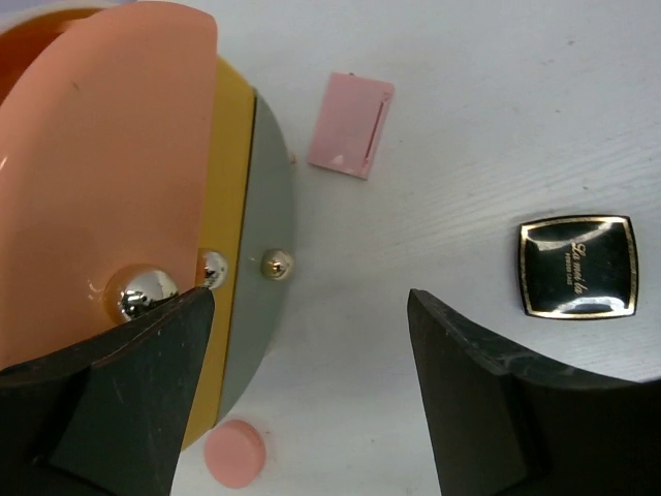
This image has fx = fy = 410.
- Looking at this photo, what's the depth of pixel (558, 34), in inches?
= 10.7
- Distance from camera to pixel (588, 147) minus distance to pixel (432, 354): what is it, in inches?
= 6.0
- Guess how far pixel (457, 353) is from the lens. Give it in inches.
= 3.6
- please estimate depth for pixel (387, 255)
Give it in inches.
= 12.5
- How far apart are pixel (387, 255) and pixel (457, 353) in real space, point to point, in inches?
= 8.9
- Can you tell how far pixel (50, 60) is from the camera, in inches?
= 5.5
